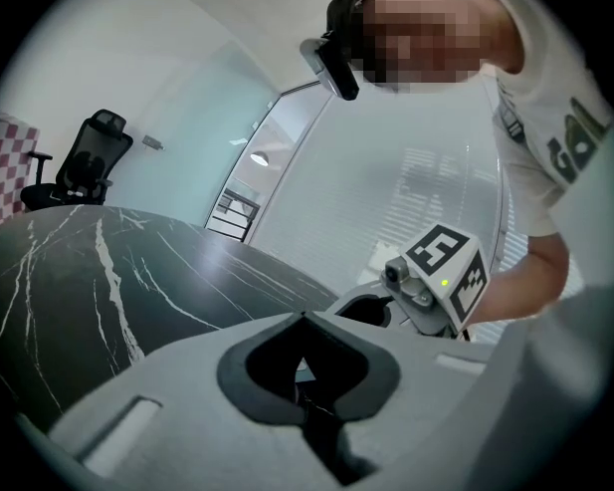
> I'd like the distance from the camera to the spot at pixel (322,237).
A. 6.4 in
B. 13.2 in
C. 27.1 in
C.
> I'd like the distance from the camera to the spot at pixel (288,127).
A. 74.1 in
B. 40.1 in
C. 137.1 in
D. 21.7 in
A.
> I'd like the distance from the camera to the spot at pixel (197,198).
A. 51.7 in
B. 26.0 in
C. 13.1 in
A.
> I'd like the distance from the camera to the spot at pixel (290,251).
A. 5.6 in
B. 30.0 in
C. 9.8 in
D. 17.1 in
B.
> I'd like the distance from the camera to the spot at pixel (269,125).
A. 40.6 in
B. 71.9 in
B.
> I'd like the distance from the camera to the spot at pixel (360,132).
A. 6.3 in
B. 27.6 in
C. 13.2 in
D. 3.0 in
B.
